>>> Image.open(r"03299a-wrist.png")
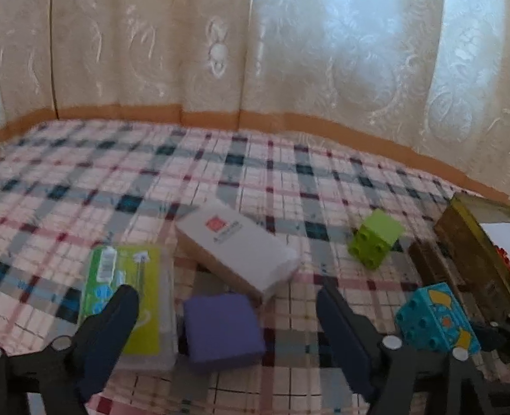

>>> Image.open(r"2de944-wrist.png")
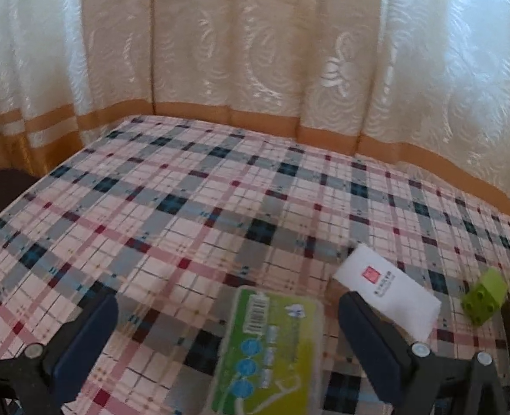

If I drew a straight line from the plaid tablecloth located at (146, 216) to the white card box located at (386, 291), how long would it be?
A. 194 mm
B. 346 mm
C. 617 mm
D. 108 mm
A
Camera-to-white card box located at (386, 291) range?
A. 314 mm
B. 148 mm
B
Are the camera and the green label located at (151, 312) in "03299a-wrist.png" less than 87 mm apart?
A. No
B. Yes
A
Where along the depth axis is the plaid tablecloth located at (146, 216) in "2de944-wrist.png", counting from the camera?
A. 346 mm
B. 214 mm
B
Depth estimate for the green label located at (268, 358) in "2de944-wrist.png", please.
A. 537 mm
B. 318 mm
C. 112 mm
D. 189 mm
C
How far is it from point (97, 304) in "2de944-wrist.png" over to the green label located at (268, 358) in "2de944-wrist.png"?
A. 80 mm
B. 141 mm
A
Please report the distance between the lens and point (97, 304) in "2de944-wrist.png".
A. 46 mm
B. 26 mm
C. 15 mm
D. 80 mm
D
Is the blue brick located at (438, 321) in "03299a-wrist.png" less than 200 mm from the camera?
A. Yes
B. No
A
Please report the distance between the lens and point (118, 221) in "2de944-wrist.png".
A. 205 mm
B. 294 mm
A
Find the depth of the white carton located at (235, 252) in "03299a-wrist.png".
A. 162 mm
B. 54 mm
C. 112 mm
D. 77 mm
A
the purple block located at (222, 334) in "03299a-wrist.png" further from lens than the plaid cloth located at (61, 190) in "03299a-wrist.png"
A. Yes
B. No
B
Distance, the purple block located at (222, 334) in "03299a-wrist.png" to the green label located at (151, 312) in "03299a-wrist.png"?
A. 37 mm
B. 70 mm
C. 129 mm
A
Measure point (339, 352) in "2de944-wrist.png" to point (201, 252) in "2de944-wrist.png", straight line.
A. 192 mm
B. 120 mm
B
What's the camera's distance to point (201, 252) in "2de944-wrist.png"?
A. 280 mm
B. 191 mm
B
